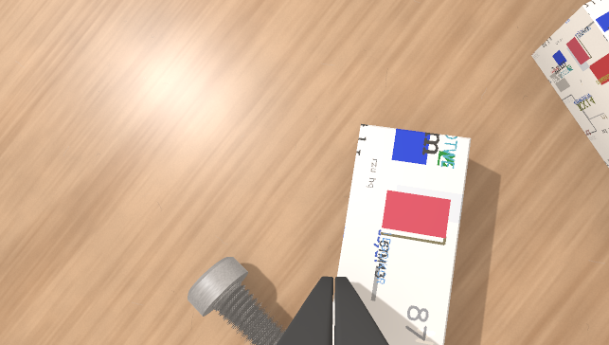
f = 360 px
Taking depth into account, the surface at (114, 245) and the box located at (405, 237) are 173 mm apart.
In camera coordinates, the surface at (578, 118) has a depth of 185 mm.
Between the surface at (88, 193) and the box located at (405, 237), the one more in the foreground is the box located at (405, 237).
Seen from the camera, the bolt located at (235, 304) lies at a depth of 185 mm.
As far as I can tell, the surface at (240, 267) is 194 mm from the camera.
In camera coordinates, the surface at (593, 185) has a depth of 183 mm.
